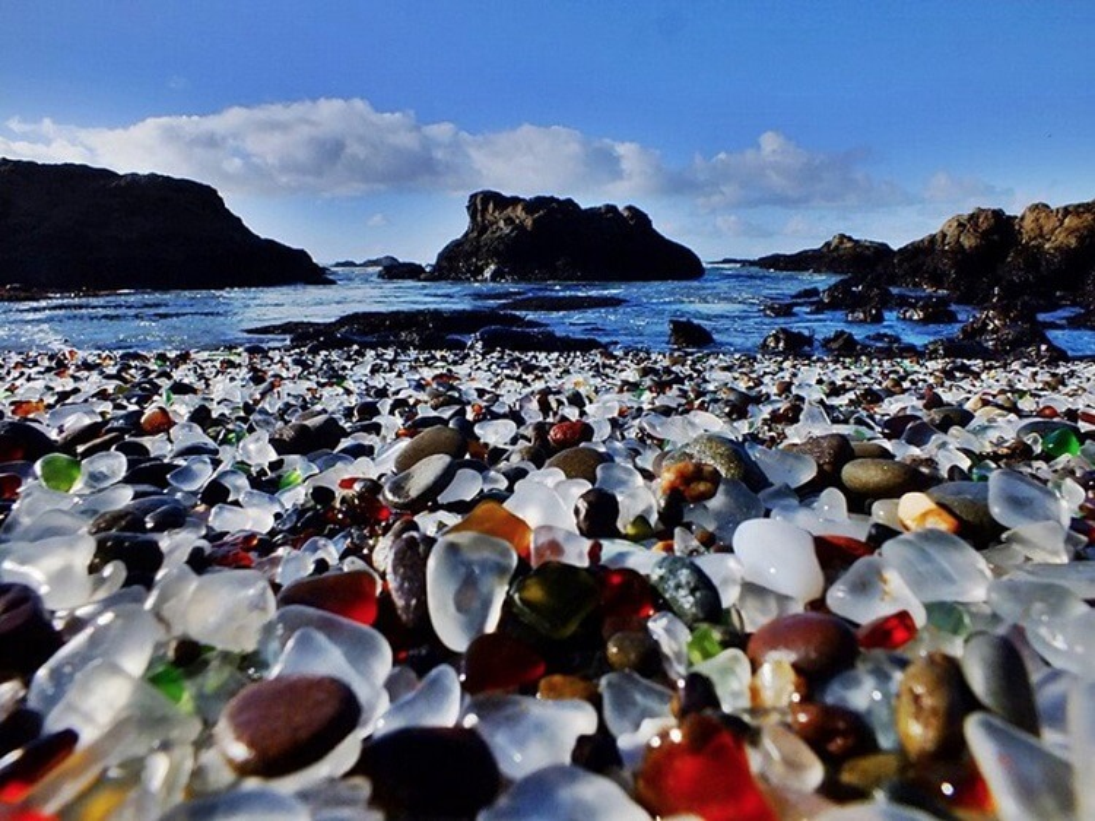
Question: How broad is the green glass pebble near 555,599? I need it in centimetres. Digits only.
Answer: 1.5

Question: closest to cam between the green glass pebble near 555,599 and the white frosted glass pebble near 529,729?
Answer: white frosted glass pebble

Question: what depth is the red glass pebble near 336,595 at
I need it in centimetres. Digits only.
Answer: 15.7

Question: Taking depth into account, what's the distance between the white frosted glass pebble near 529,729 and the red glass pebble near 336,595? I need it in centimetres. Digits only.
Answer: 5.1

